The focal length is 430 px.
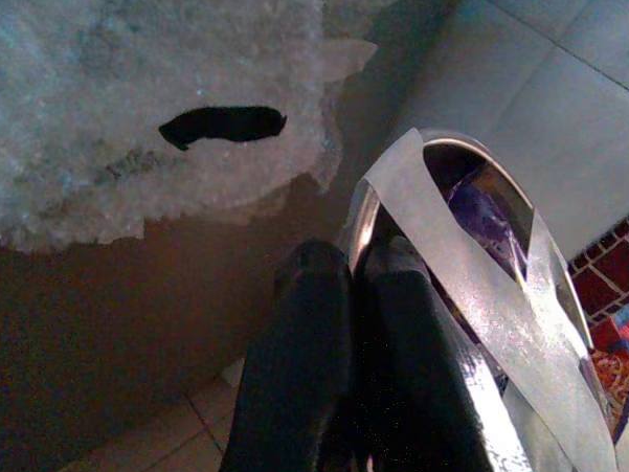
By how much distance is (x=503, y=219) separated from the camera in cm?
15.6

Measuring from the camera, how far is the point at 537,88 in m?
0.416

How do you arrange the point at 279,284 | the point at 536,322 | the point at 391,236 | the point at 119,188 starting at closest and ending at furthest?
the point at 279,284
the point at 391,236
the point at 536,322
the point at 119,188

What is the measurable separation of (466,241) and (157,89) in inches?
4.85

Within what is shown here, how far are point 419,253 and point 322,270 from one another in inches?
1.43

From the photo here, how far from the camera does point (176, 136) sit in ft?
0.581

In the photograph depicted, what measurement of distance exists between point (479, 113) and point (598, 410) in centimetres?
38.4

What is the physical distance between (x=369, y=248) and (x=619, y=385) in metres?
0.134

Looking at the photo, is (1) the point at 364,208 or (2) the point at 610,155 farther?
(2) the point at 610,155

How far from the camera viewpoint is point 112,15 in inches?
5.17

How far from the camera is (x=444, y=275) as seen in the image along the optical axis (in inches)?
4.28

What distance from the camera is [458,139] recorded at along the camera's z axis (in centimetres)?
14.5

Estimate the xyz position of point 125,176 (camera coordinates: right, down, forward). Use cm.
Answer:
(-8.0, -2.5, 18.0)

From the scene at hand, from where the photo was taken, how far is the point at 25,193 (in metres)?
0.161

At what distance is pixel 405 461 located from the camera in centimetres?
6.0

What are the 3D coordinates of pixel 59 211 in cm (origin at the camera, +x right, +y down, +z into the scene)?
(-10.6, -1.0, 17.6)

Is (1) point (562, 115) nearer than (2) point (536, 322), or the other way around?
(2) point (536, 322)

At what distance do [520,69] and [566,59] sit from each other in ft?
0.133

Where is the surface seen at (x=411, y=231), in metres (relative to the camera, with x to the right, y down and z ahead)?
(0.024, -0.001, 0.104)

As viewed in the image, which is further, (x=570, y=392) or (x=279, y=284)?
(x=570, y=392)

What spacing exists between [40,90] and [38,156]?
2.6cm

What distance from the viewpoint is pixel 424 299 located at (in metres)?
0.069

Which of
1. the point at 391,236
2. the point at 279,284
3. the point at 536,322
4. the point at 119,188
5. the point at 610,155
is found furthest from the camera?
the point at 610,155
